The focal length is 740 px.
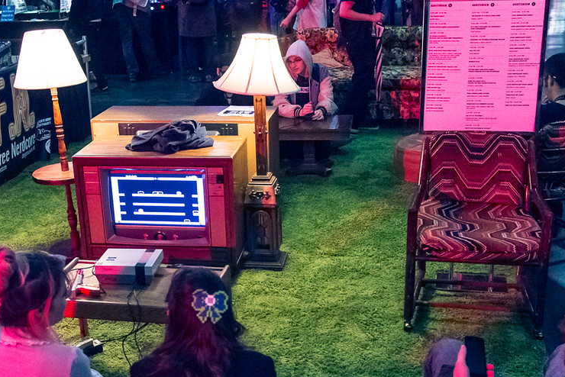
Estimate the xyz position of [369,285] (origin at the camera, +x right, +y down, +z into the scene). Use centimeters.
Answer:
(54, 61, 470)

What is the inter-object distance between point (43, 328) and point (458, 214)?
266cm

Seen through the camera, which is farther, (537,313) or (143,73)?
(143,73)

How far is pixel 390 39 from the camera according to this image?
27.3ft

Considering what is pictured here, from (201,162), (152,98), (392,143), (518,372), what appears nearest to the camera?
(518,372)

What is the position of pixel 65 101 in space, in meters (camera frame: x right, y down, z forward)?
(-2.30, -0.92, 7.75)

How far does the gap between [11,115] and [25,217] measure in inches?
50.5

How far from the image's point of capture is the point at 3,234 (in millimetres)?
5571

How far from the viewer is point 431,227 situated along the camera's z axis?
4.11m

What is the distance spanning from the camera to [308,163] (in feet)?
22.2

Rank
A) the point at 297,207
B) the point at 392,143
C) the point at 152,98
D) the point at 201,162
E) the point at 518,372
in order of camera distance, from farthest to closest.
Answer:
the point at 152,98 → the point at 392,143 → the point at 297,207 → the point at 201,162 → the point at 518,372

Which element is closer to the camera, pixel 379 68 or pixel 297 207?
pixel 297 207

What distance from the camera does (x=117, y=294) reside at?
3.66 meters

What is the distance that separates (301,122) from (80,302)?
3.49 metres

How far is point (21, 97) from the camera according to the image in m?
6.92

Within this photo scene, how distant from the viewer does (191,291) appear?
88.5 inches

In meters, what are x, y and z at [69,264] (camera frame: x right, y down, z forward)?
(-1.18, 0.42, 4.03)

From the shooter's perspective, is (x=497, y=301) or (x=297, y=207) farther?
(x=297, y=207)

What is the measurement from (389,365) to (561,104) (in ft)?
7.31

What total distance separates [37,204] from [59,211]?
30 cm

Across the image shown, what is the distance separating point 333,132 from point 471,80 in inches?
89.9

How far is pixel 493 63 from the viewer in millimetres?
4267

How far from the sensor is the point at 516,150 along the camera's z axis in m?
4.40
